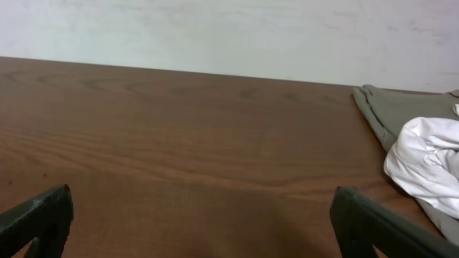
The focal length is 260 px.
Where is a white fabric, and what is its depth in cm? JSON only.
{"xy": [424, 160], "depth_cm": 30.0}
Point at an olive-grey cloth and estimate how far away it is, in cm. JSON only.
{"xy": [390, 108], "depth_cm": 47.2}
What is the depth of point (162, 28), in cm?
58.8
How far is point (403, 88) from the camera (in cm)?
57.0
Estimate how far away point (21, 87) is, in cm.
53.4
